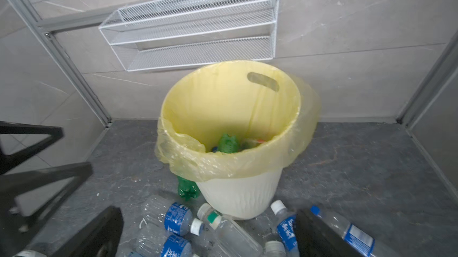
Suppose a toss meant for the barcode bottle @ x=377, y=251 hit the white-capped bottle @ x=170, y=215 instead. Did it go wide to the right or left of the target, as seen by the camera?
(A) right
(B) left
-> (B) left
Which way should I push the white-capped bottle @ x=170, y=215 to get it closer to the barcode bottle @ x=377, y=251: left or right, from the camera's view?
(A) right
(B) left
-> (A) right
